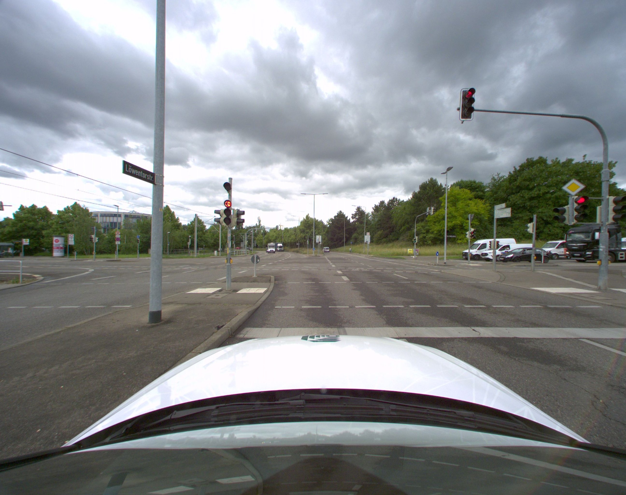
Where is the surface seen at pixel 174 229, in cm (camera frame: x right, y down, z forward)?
(-3169, -364, 5192)

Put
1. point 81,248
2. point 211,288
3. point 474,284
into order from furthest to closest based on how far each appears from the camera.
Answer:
1. point 81,248
2. point 474,284
3. point 211,288

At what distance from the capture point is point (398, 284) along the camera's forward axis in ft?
31.2

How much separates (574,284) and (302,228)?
54.3 metres

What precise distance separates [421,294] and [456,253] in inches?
1365

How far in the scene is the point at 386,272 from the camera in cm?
1399

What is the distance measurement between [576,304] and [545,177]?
50.4m

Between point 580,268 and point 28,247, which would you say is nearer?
point 580,268

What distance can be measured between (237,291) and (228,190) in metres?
3.39

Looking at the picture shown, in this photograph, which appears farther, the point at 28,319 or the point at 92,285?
the point at 92,285

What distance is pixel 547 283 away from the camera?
9250 mm

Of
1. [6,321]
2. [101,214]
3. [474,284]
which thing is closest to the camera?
[6,321]

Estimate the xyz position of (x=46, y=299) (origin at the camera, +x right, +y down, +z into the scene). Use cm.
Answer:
(-843, 163, 730)

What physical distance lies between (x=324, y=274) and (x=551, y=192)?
5148 cm

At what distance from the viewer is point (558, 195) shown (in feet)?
130

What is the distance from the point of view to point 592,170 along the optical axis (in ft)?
129

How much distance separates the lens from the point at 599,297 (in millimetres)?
6700

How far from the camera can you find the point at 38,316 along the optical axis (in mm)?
5428

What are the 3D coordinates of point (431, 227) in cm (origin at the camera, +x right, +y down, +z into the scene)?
(2335, -368, 4786)

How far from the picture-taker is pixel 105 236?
57.1 metres

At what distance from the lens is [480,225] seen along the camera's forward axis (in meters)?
45.4

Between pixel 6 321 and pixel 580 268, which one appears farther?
pixel 580 268

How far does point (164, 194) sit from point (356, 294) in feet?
18.7
